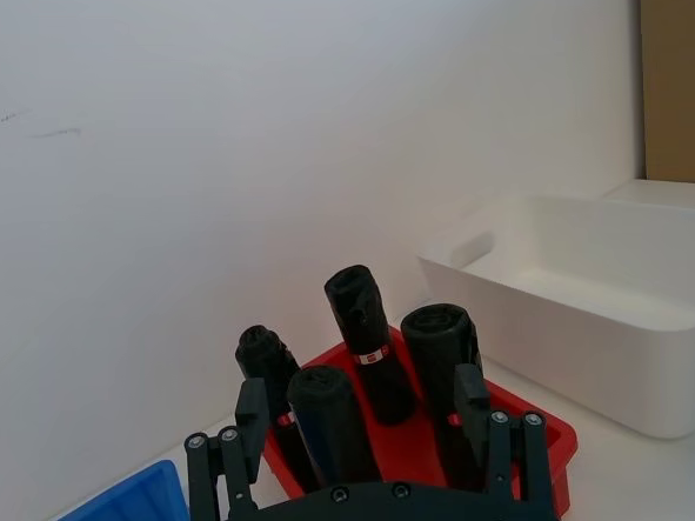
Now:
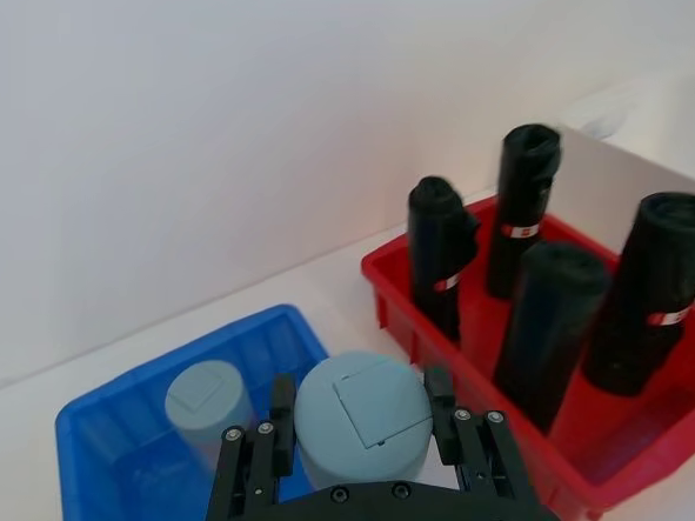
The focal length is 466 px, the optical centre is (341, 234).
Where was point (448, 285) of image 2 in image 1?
[291, 419]
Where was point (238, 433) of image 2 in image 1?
on the gripper
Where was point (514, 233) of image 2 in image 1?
[362, 361]
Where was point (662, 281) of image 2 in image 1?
[437, 383]
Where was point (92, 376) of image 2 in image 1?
out of view
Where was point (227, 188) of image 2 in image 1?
[129, 362]
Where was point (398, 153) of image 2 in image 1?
[290, 305]
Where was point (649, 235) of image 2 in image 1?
[411, 345]
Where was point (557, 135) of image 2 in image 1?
[370, 271]
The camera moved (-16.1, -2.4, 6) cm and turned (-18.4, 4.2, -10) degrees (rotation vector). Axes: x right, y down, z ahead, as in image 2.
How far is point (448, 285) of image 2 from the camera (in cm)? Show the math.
In image 1: (291, 419)
Lens distortion: small
With the camera's turn undone = (291, 419) rotated by (18.4, -4.2, 10) degrees = (243, 249)
Shift in x = 243 − 448 = -205 px
Pixels from centre = 243 − 341 = -98 px
Depth = (focal length × move right − pixels from centre × move ahead) / shift = (466 × (-16.1) − (-98) × 6) / (-205) = (-7502.6 − (-588)) / (-205) = -6914.6 / (-205) = 33.7 cm
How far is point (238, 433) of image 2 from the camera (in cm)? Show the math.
In image 1: it moves with the camera, so can't triangulate
Depth by eye ≈ 16.1 cm
